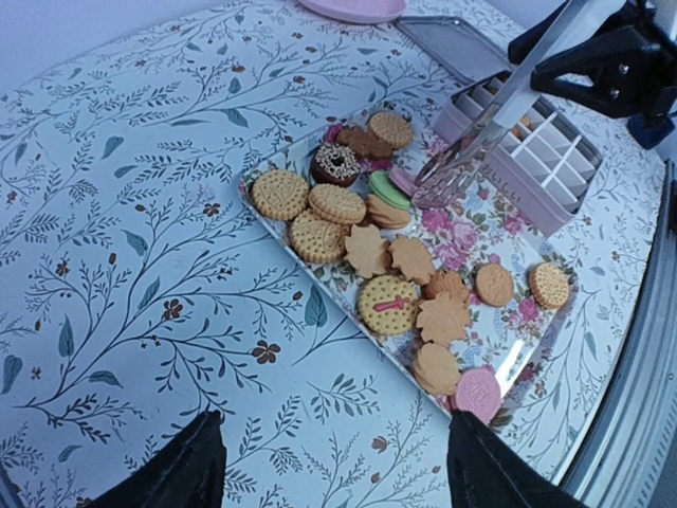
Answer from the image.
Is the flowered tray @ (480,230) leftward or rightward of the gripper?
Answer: right
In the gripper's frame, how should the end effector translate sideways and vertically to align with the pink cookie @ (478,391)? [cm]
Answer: right by 11.0 cm and down by 12.0 cm
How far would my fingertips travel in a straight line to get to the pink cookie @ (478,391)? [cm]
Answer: roughly 20.0 cm
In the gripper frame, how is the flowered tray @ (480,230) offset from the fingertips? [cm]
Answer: right by 14.0 cm, down by 3.9 cm and forward by 24.5 cm
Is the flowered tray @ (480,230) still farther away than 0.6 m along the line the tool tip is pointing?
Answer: no
